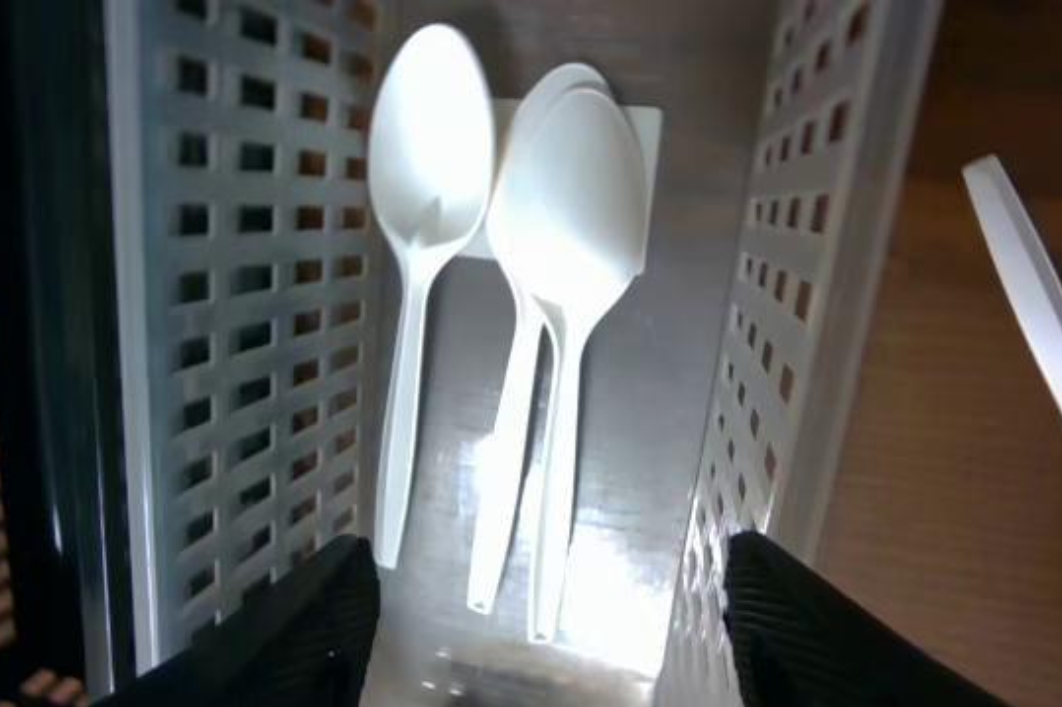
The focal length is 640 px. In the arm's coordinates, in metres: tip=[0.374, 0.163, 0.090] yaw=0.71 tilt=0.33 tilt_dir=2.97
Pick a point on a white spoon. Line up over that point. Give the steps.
White spoon: pixel (430, 178)
Where the gripper would land: (614, 412)
Gap right in the picture ≈ -0.052 m
Gap up in the picture ≈ 0.067 m
Picture right, in the arm's axes = (cos(yaw), sin(yaw)) = (cos(0.71), sin(0.71)) = (0.758, 0.652)
Picture up, in the arm's axes = (-sin(yaw), cos(yaw)) = (-0.652, 0.758)
Move = gap right * picture right + gap up * picture up = -0.052 * (0.758, 0.652) + 0.067 * (-0.652, 0.758) = (-0.083, 0.017) m
Target = tip + move = (0.374, 0.163) + (-0.083, 0.017) = (0.291, 0.180) m
Length of the move = sqrt((-0.083)^2 + 0.017^2) = 0.085 m
Lined up to begin with (within 0.02 m)? 0.085 >= 0.02, so no
